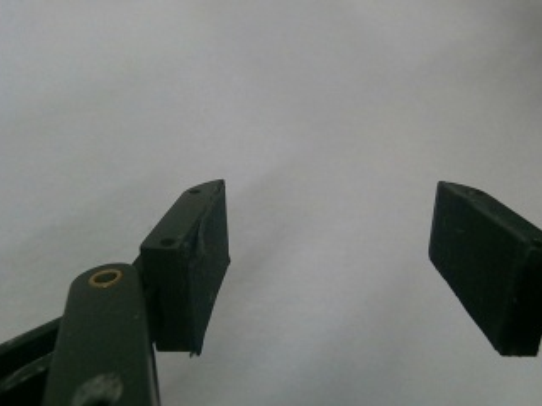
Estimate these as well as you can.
Relative to the camera, the point at (51, 281) sits at a depth of 5.2 inches.
Between the point at (51, 281) and the point at (314, 329), the distance is 3.8 inches.
As the crow flies, the point at (532, 78) to the point at (288, 65) is 7.7 inches.
The point at (417, 373) appears at a camera distance of 5.9 inches.
From the viewpoint of this photo, the point at (314, 329) is 5.8 inches away.
The camera sees the point at (288, 65) at a depth of 7.9 inches.
Relative to the camera, the point at (532, 222) sits at a depth of 8.0 inches.
Looking through the camera, the point at (33, 362) is about 2.5 inches away.
